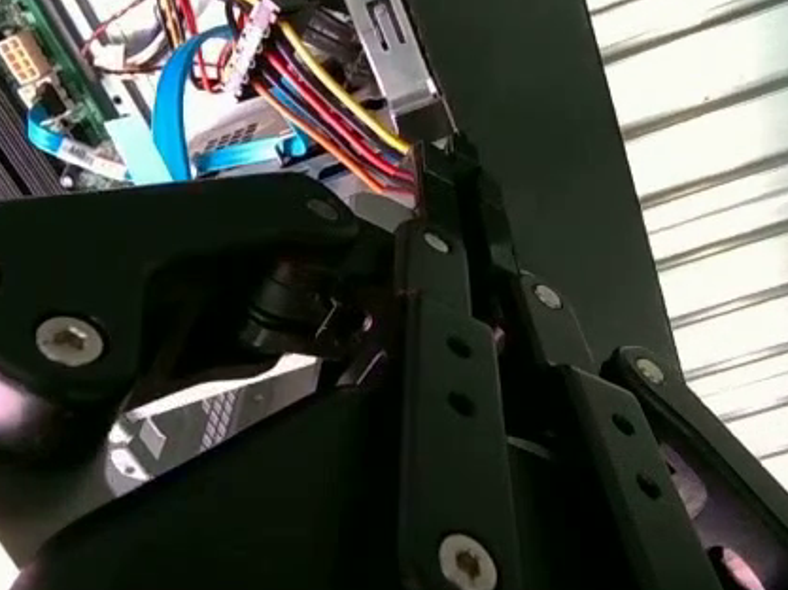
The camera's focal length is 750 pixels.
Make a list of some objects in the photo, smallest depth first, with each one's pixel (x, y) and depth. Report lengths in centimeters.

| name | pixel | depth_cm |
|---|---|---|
| blue flat cable | [169, 133] | 16.5 |
| blue flat cable | [42, 138] | 28.8 |
| white cable connector | [112, 57] | 31.7 |

